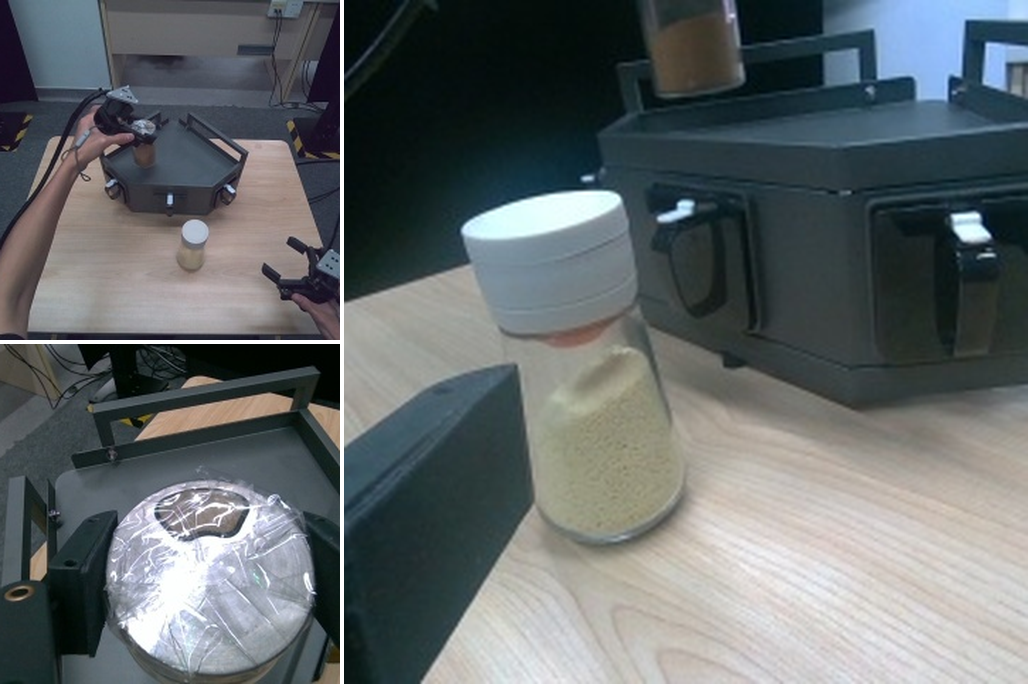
Query: I'm wondering how far the spot at pixel (818, 126) is from the rack at pixel (881, 226). Round it.
Result: 19 cm
Query: Please tell me the depth of the rack at pixel (881, 226) as seen from the camera. Round it.
Result: 28 cm
Query: Compute the depth of the spot at pixel (411, 223) in camera coordinates. Round it.
Result: 90 cm
Query: How much is the distance from the spot at pixel (935, 472) to the spot at pixel (818, 560)? Round it.
Result: 8 cm
Query: quick check: the spot at pixel (558, 252) or the spot at pixel (818, 126) closer to cam?
Result: the spot at pixel (558, 252)
